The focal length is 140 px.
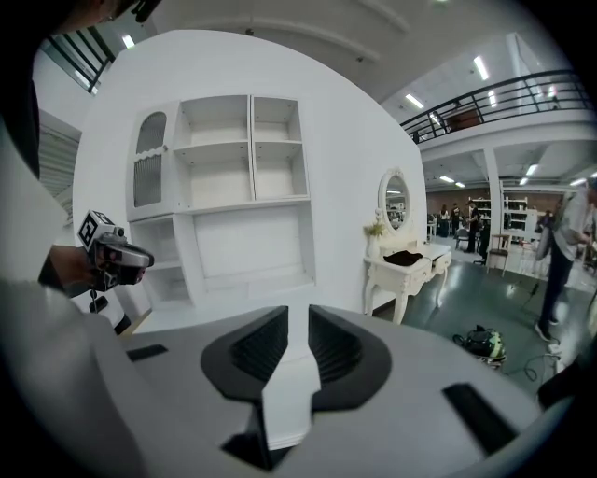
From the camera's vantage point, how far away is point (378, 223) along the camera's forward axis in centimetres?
116.2

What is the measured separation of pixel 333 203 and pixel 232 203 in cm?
73.4

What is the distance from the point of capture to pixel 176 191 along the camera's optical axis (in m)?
0.56

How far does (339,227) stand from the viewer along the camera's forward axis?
43.26 inches

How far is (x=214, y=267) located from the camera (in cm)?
84.7

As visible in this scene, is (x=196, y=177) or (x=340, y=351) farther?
(x=196, y=177)

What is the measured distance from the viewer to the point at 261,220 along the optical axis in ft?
2.99

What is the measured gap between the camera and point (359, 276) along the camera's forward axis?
49.04 inches

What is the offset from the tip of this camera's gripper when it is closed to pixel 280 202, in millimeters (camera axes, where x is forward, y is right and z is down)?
(610, -84, -238)

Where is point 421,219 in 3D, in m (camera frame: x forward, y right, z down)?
(1.493, 1.616, -0.232)

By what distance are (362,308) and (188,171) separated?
1890mm

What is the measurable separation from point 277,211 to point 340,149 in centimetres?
73.5

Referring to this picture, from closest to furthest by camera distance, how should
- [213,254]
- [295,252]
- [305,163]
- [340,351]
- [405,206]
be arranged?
[340,351]
[305,163]
[213,254]
[295,252]
[405,206]

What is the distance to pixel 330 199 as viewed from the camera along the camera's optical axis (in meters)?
1.04

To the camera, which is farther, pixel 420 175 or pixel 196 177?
pixel 420 175

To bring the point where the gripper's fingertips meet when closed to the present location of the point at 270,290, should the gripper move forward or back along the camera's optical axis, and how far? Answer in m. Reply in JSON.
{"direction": "forward", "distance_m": 0.675}

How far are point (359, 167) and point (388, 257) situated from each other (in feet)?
2.69

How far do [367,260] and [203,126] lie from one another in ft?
5.46

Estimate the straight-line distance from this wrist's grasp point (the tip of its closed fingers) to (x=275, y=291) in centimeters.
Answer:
72.2

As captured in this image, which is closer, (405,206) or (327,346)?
(327,346)

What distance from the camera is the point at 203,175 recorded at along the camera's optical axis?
75.6 cm

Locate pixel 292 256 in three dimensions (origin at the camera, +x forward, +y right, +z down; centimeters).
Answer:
(100.3, -3.9, 13.4)

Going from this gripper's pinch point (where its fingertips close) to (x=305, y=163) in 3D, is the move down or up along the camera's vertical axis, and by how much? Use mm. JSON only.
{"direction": "up", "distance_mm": 445}

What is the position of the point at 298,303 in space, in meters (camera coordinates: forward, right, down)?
(0.666, 0.006, 0.332)

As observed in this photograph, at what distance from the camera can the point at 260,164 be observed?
85.6 cm

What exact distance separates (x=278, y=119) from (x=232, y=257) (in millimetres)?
996

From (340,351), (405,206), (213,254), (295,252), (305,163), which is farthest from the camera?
(405,206)
